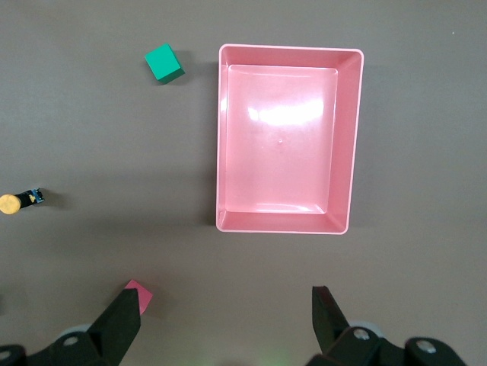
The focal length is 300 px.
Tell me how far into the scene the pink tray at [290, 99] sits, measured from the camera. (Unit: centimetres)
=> Maybe 59 cm.
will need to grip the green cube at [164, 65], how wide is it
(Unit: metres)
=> Somewhere near 0.05 m.
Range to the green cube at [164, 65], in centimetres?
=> It's 53 cm away.
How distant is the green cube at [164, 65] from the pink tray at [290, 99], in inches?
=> Somewhere around 10 in.
